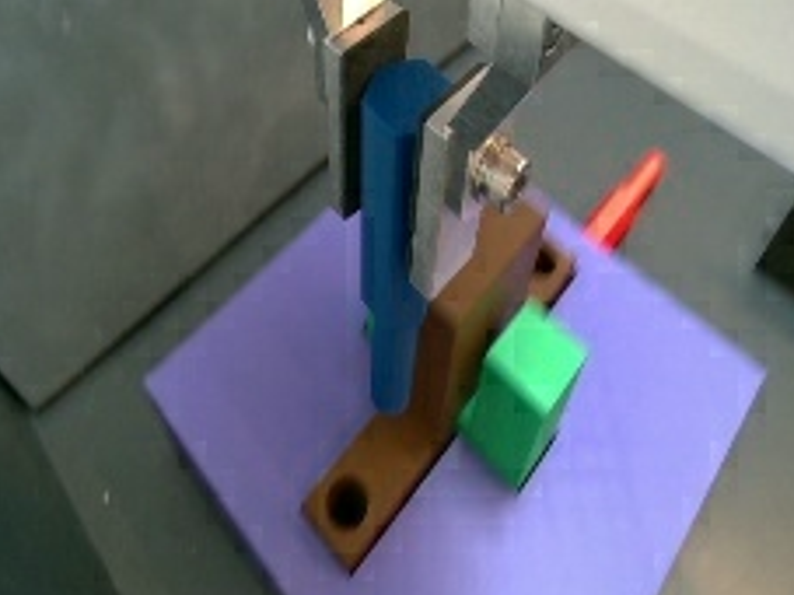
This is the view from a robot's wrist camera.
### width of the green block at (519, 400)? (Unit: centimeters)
3.3 cm.

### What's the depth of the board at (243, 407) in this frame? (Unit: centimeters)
27.7 cm.

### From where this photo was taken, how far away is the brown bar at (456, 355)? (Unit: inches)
8.5 in.

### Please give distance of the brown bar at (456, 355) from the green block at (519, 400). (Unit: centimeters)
3.0 cm.

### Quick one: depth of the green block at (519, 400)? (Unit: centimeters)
22.1 cm.

